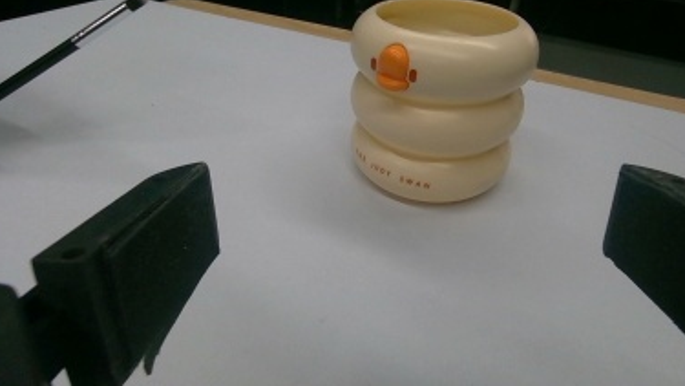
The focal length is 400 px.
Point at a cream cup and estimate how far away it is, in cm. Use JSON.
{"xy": [446, 50], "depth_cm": 18.5}
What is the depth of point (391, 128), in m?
0.210
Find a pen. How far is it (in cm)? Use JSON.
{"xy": [63, 52], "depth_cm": 24.0}
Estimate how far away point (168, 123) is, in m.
0.303
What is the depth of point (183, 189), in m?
0.074
